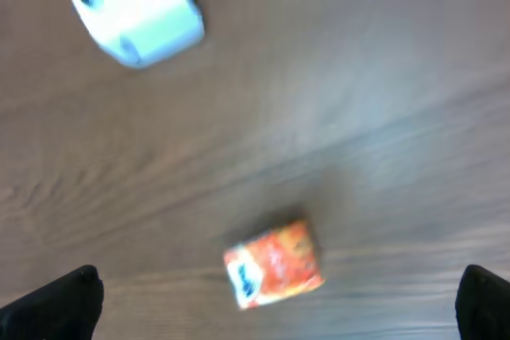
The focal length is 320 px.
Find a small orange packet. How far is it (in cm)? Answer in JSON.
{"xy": [273, 265], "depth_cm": 26.2}
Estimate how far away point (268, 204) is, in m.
0.291
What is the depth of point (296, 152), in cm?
28.5
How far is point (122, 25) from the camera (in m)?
0.257
